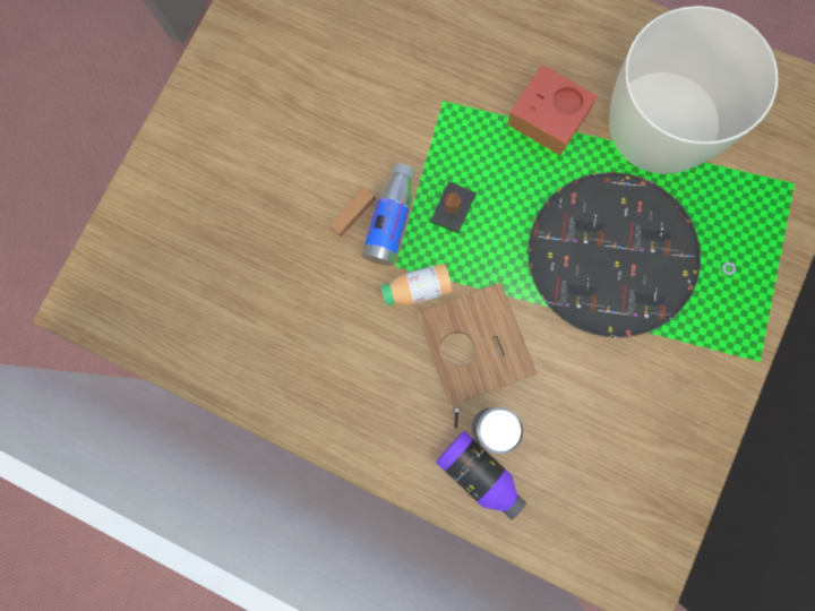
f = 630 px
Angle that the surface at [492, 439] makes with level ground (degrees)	1
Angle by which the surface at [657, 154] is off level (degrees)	85
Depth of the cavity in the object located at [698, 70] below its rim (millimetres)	131
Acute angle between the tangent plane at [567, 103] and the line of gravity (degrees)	90
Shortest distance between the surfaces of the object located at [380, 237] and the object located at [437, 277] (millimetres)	18
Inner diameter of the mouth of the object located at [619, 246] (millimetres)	231
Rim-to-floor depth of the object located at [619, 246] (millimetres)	14
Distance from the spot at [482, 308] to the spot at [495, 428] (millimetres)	198
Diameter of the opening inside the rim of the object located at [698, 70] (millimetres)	180
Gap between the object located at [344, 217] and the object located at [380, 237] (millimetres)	8
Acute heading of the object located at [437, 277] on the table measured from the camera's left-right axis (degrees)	15
